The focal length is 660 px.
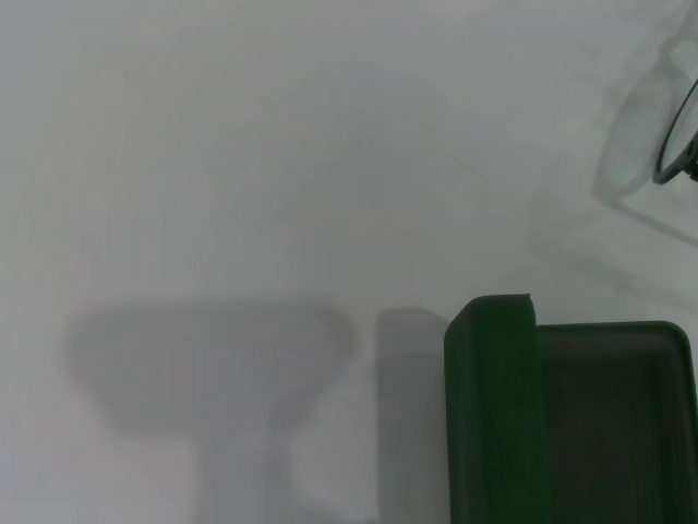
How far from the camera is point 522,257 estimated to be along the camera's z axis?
258mm

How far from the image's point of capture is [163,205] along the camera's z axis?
27.4 centimetres

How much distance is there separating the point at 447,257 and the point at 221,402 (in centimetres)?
10.3

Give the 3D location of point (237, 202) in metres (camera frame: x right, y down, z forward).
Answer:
(-0.043, -0.026, 0.272)

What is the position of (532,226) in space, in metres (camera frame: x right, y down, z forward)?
(0.075, -0.015, 0.261)

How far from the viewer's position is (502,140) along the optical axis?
0.887 ft

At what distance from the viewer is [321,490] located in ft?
0.795

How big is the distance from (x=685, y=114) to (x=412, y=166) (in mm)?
110

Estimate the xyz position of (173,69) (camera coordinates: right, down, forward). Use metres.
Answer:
(-0.072, -0.085, 0.289)

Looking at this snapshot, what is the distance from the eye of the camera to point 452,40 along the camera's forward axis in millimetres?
283

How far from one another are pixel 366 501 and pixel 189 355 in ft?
0.284

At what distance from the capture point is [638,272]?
0.254 meters

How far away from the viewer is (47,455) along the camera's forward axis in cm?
25.2

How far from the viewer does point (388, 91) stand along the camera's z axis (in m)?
0.279

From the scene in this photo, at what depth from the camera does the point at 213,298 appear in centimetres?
26.3

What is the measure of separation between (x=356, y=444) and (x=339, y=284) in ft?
0.200

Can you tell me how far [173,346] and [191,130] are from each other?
9.1 centimetres

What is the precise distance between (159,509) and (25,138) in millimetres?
164
